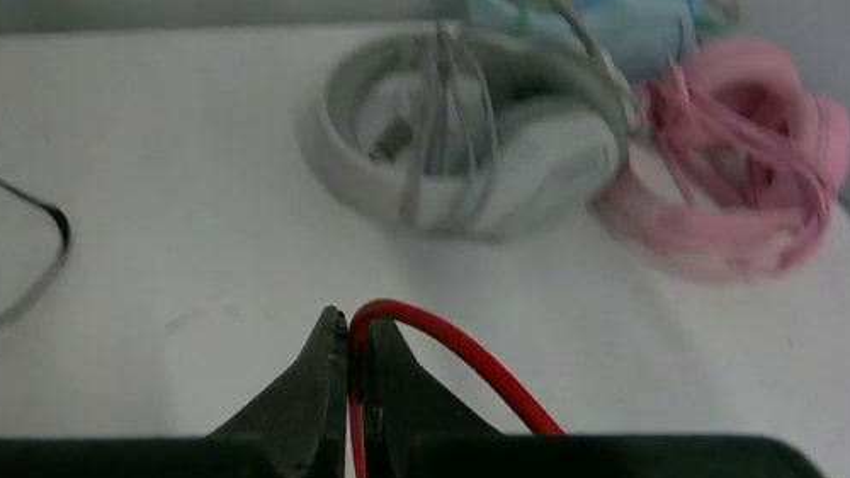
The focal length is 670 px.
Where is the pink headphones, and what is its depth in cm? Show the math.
Position in the image: (742, 135)
Edges: (652, 127), (835, 200)
Size in the image = √((835 - 652)² + (200 - 127)²) = 197 px
Physical size ≈ 14.6 cm
Distance = focal length × physical size / size in the image = 670 × 14.6 / 197 = 49.7 cm
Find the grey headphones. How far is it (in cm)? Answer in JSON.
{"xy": [512, 131], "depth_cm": 40.7}
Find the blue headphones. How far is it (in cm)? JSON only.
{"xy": [640, 2], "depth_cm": 53.4}
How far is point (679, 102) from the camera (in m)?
0.520
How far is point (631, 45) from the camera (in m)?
0.546
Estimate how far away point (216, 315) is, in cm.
38.2
